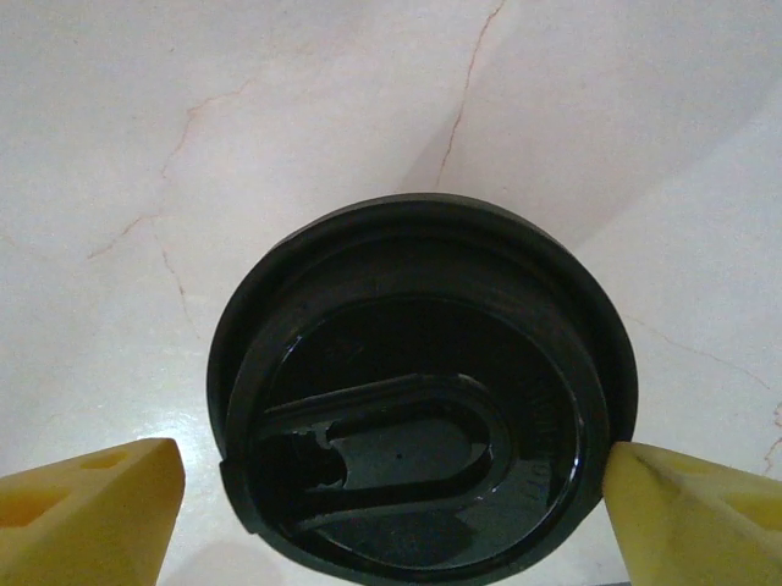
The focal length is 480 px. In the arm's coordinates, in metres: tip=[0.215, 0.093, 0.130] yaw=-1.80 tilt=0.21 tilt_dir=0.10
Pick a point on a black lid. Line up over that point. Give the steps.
Black lid: at (422, 403)
Where the gripper would land: (395, 464)
Error right in the image ≈ 0.004 m
Error up in the image ≈ 0.016 m
Image right, in the arm's axes = (cos(yaw), sin(yaw)) = (cos(-1.80), sin(-1.80)) = (-0.227, -0.974)
Image up, in the arm's axes = (-sin(yaw), cos(yaw)) = (0.974, -0.227)
Move = error right × image right + error up × image up = 0.004 × (-0.227, -0.974) + 0.016 × (0.974, -0.227) = (0.015, -0.008) m
Goal = tip + move = (0.215, 0.093) + (0.015, -0.008) = (0.230, 0.085) m
Distance to move = √(0.015² + (-0.008)²) = 0.017 m
Lined up to begin with (within 0.02 m)? 0.017 < 0.02, so yes
